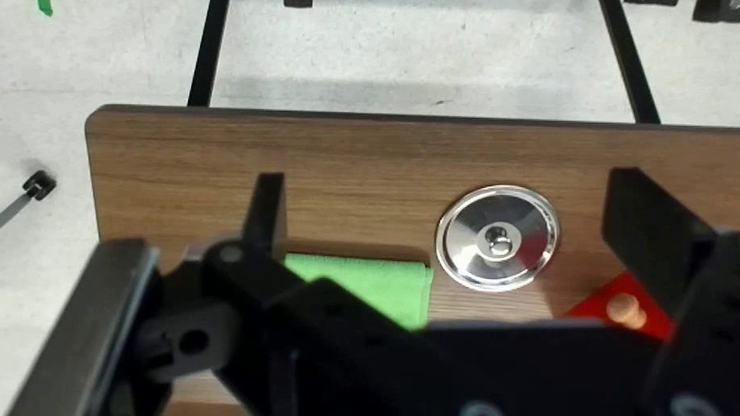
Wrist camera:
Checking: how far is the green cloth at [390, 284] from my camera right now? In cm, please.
Around 47.2 cm
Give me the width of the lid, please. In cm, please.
Around 9.7 cm
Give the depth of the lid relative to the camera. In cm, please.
Around 46.9 cm
